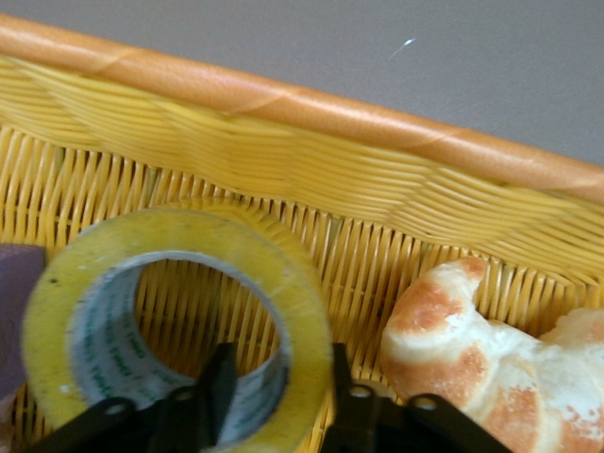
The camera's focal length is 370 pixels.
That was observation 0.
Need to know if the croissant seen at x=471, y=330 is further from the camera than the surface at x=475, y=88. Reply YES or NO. NO
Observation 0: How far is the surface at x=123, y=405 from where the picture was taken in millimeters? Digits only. 109
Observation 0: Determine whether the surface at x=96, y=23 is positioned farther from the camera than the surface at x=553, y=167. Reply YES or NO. YES
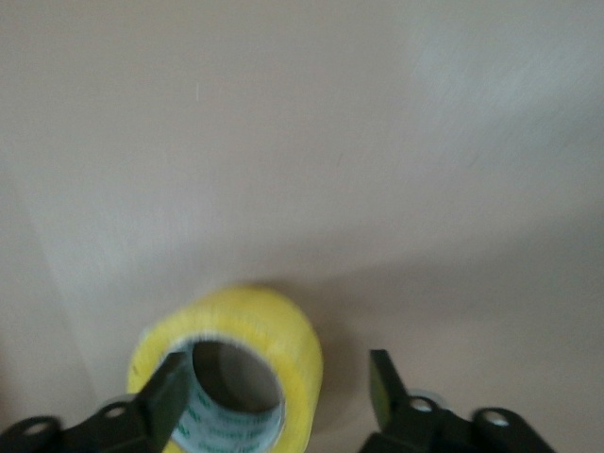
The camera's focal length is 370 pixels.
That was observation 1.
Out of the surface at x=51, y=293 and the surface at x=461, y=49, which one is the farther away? surface at x=51, y=293
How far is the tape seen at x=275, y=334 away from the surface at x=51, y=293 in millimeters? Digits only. 191
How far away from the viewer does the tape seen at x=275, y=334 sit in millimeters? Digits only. 181
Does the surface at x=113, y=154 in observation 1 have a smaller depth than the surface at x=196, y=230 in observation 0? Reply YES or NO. NO
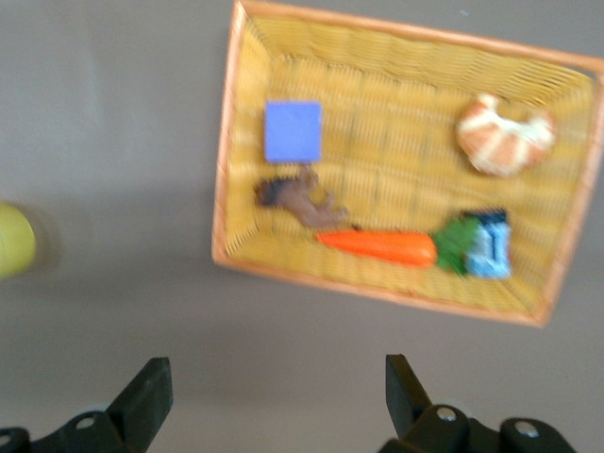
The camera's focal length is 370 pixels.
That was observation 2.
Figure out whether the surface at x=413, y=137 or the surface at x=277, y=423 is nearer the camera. surface at x=413, y=137
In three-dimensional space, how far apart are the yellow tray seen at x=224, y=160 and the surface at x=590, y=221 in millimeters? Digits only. 452
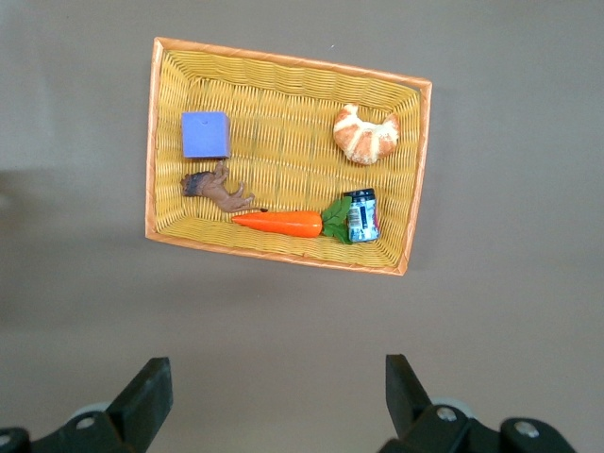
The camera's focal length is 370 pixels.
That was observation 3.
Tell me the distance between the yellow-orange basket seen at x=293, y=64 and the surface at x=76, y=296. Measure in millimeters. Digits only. 512
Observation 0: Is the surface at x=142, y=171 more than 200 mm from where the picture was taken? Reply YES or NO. NO
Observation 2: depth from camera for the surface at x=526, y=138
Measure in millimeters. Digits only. 391
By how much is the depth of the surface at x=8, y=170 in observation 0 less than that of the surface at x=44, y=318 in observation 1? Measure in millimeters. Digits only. 103
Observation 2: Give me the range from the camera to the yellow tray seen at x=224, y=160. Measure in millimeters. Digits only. 404
